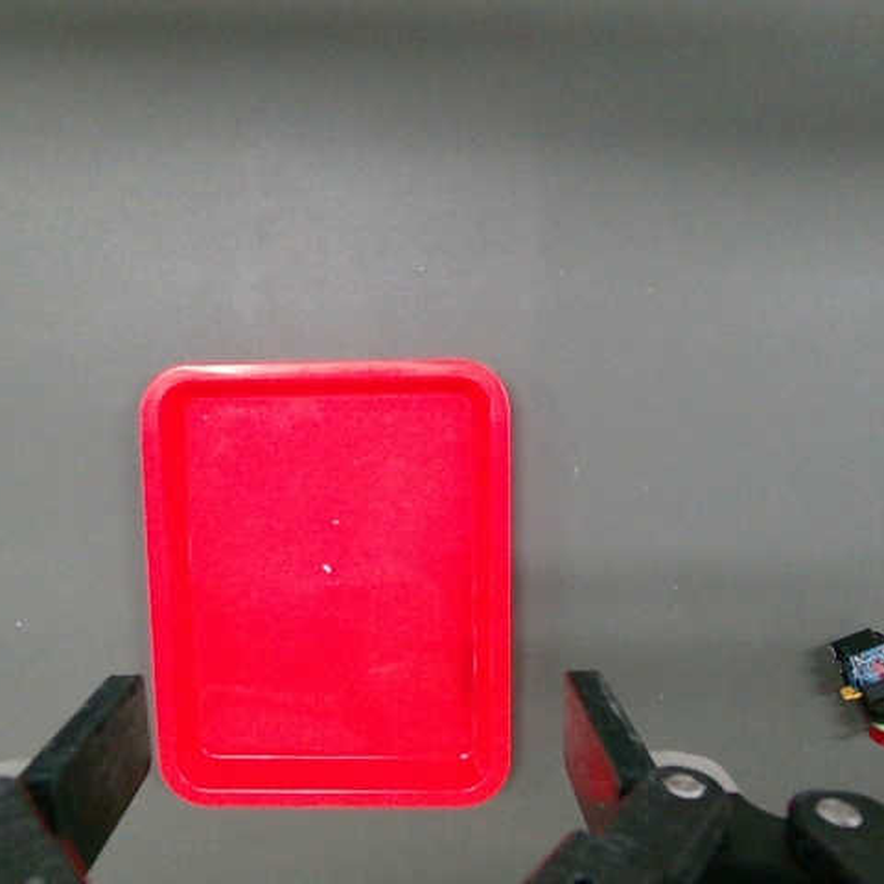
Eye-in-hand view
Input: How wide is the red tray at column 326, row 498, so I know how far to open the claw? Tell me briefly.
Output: Around 0.270m, I'd say.
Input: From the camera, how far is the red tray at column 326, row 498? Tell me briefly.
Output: 0.540m from the camera.
